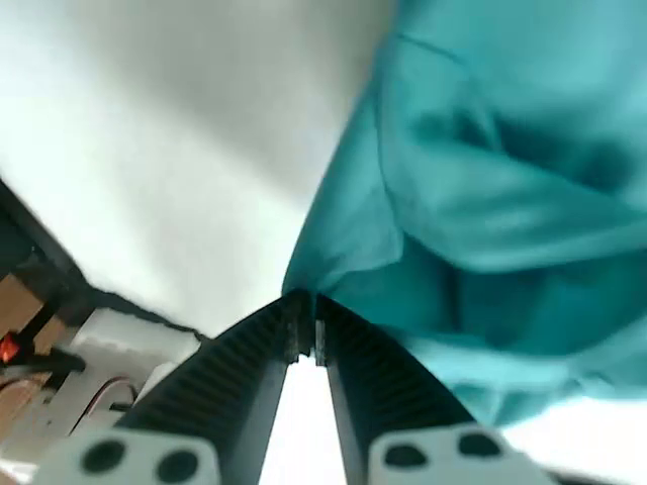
How far is the spot at (x=306, y=166) from me, looking through this camera? (Unit: metres) Number only.
0.147
How far is the spot at (x=213, y=111) from me, looking through this camera? (Unit: metres) Number only.
0.141
How far is the teal shirt at (x=506, y=152) from me, looking through this camera? (Unit: metres) Number only.
0.122
How far is the spot at (x=216, y=254) from me, looking through this camera? (Unit: metres) Number only.
0.187
How far is the spot at (x=441, y=104) from me, looking through this camera? (Unit: metres) Number only.
0.115
How far is the spot at (x=6, y=164) from me, looking through this camera? (Unit: metres) Number only.
0.180
For this image, determine the depth of the spot at (x=344, y=234). (Unit: metres) Number only.
0.138
Work out how far the spot at (x=510, y=198) is from the camera's viewpoint. (Unit: metres) Number only.
0.123
